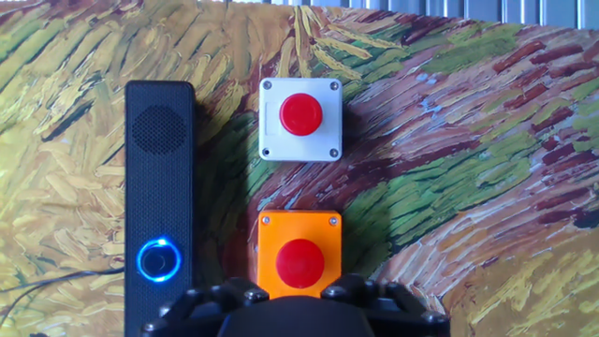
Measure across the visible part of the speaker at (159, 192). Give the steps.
Physical size ≈ 19.0 cm
Opposite edges: (159, 306), (160, 82)
Apparent size = sqrt((160 - 159)^2 + (306 - 82)^2) = 224 px
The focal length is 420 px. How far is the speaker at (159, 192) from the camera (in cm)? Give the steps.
Depth = focal length * physical size / apparent size = 420 * 19.0 / 224 = 35.6 cm
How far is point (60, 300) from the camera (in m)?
0.410
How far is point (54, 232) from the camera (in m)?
0.414
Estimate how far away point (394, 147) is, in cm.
42.2
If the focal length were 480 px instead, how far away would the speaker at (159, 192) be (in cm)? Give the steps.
Depth = focal length * physical size / apparent size = 480 * 19.0 / 224 = 40.7 cm
